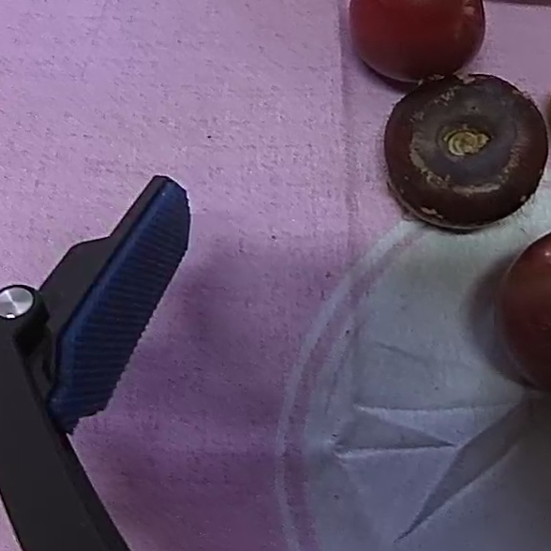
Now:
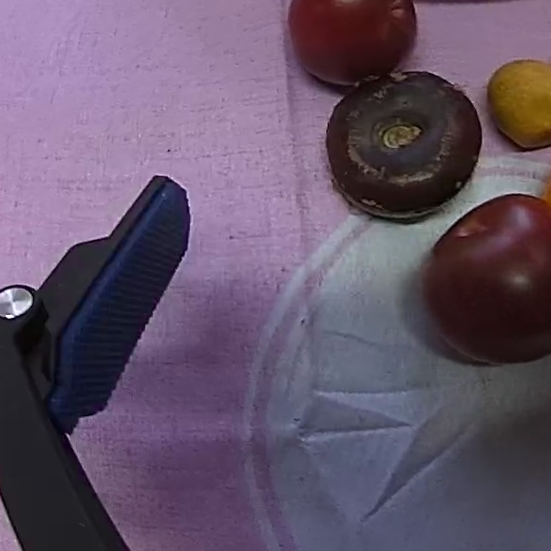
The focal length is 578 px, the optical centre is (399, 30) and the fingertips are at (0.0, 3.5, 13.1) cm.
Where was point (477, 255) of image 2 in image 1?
out of view
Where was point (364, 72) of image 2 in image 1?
[430, 71]
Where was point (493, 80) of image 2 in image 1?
out of view
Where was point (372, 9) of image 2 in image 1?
[445, 5]
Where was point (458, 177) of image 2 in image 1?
[524, 191]
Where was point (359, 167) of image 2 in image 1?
[422, 173]
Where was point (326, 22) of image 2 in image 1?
[394, 15]
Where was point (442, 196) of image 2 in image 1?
[507, 209]
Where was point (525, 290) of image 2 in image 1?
out of view
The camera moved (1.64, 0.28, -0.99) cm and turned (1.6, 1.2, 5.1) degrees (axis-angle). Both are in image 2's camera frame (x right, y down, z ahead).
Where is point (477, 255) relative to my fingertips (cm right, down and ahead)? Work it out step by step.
In image 1: out of view, so can't triangulate
Estimated depth ~ 11.8 cm
Right of the camera ~ 1.7 cm
Down from the camera ~ 4.9 cm
Offset = (right, down, depth) - fingertips = (1.7, 4.9, 11.8) - (0.0, 3.5, 13.1) = (1.7, 1.4, -1.3) cm
Between the fingers? maybe
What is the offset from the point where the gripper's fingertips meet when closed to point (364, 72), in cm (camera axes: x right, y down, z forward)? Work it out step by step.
In image 1: (430, 71)
Lens distortion: small
Corrected for the turn = (430, 71) rotated by (-1.6, -1.2, -5.1) degrees = (422, 85)
Parallax in x = 422 - 364 = 58 px
Pixels from centre = 422 - 399 = 23 px
Depth = (focal length * move right - pixels from centre * move ahead) / parallax = (578 * 1.64 - 23 * (-0.99)) / 58 = (947.92 - (-22.77)) / 58 = 970.69 / 58 = 16.7 cm
Right of the camera = (x - centre x) * depth / focal length = (364 - 399) * 16.7 / 578 = -1.0 cm
Down from the camera = (y - centre y) * depth / focal length = (72 - 30) * 16.7 / 578 = 1.2 cm
Offset = (right, down, depth) - fingertips = (-1.0, 1.2, 16.7) - (0.0, 3.5, 13.1) = (-1.0, -2.3, 3.6) cm
Between the fingers? no
